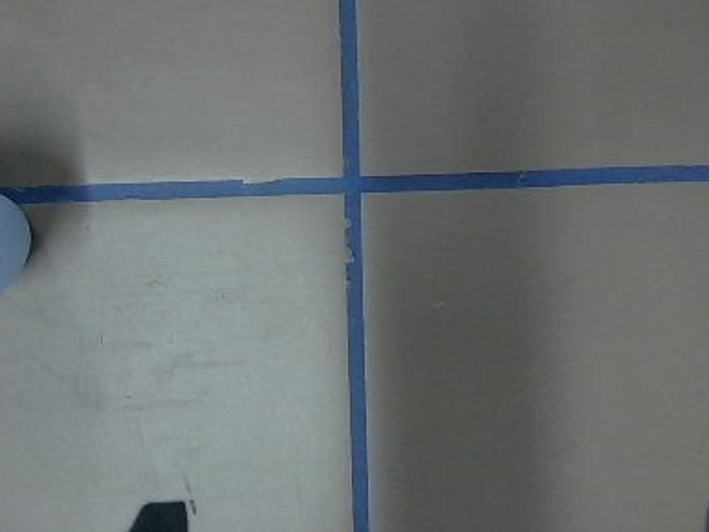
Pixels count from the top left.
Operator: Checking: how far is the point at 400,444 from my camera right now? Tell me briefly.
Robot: I'd estimate 527 mm.
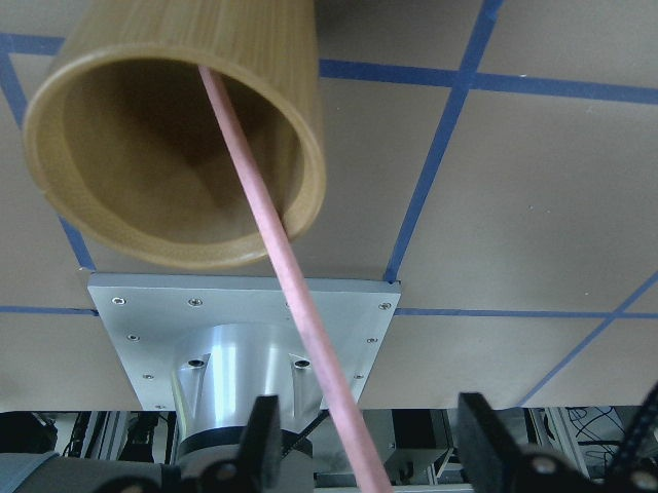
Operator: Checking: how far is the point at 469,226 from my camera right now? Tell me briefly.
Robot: I'd estimate 351 mm.
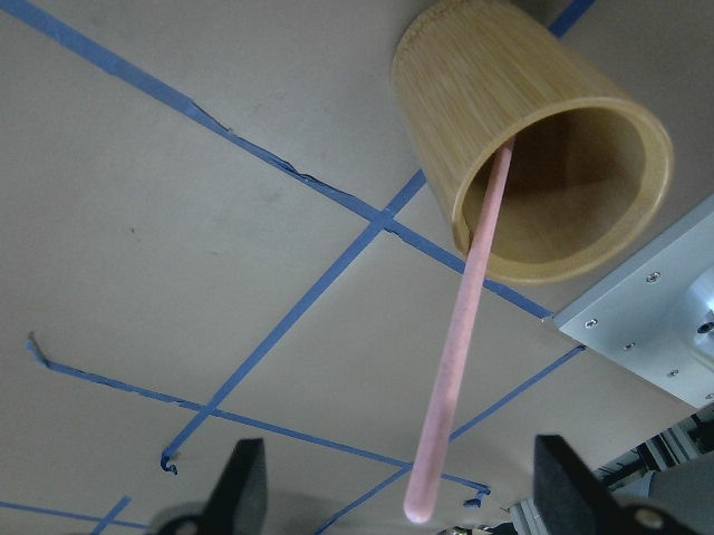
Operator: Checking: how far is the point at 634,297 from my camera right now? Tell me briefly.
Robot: I'd estimate 415 mm.
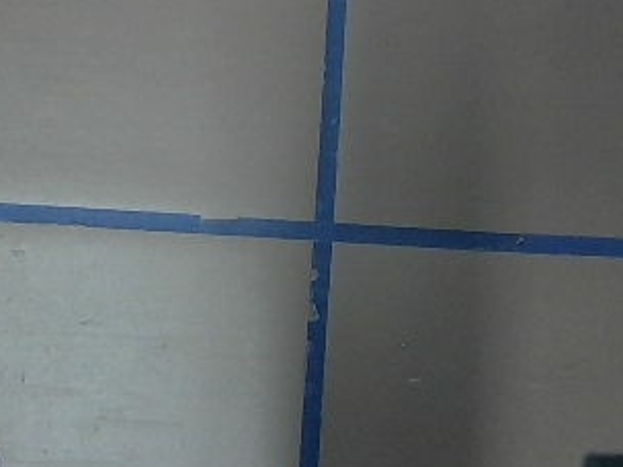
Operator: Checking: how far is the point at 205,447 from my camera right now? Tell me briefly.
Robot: I'd estimate 504 mm.
